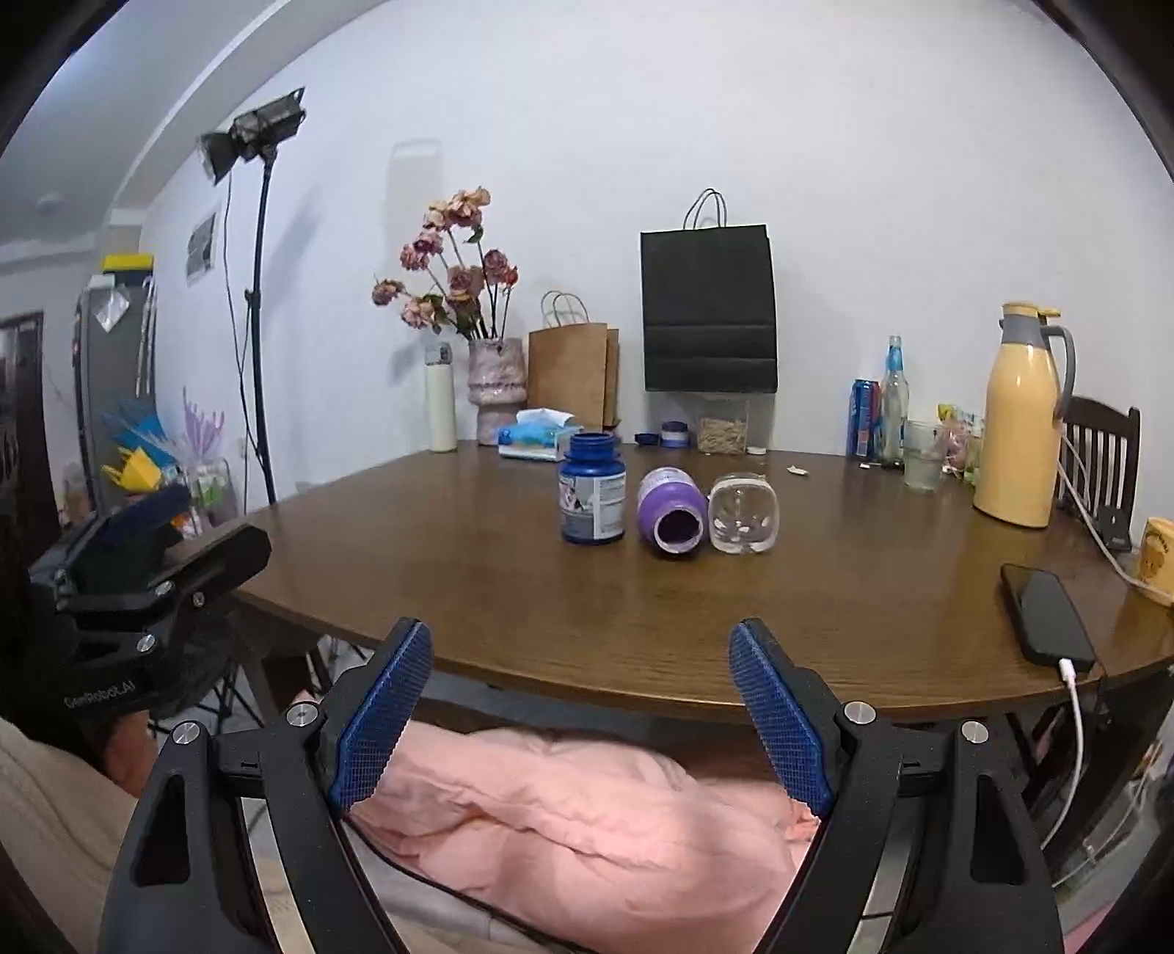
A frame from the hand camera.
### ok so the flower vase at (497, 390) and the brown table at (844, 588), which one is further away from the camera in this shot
flower vase

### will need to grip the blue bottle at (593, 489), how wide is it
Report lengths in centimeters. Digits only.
6.2

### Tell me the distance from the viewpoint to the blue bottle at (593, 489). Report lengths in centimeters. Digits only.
40.4

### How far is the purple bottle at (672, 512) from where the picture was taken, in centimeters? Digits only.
38.3

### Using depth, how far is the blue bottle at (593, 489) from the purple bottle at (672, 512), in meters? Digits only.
0.074

